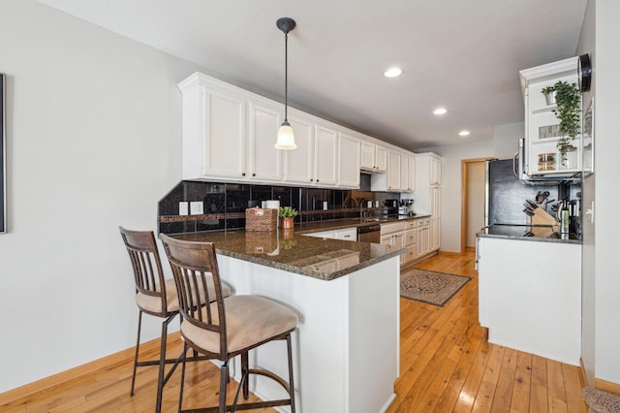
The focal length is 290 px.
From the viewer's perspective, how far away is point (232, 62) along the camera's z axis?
8.25 ft

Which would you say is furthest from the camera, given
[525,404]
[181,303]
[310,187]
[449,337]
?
[310,187]

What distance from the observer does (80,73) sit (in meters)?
1.93

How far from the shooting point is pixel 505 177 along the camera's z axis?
339 centimetres

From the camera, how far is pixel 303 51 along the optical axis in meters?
2.32

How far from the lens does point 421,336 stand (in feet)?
8.09

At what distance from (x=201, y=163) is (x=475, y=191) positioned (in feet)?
22.3

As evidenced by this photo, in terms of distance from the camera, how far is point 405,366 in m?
2.03

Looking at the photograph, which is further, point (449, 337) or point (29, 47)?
point (449, 337)

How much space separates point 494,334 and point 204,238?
2485 mm

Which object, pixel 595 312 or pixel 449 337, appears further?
pixel 449 337

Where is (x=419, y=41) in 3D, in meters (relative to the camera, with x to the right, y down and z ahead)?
(0.83, -1.24, 2.15)

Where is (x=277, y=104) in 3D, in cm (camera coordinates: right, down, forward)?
(-32, -100, 281)

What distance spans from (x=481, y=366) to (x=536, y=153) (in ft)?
5.70

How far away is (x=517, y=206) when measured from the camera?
334 cm

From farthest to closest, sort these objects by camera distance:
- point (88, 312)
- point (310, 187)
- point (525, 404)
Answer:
point (310, 187) → point (88, 312) → point (525, 404)

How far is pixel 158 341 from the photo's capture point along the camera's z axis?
2.31m

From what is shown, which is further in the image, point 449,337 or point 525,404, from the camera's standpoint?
point 449,337

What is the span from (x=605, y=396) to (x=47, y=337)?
319 centimetres

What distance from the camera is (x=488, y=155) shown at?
5652 mm

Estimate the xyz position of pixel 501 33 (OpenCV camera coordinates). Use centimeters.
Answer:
(137, -124, 205)

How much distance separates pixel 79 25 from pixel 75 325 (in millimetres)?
2012

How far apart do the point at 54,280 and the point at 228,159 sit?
1.42m
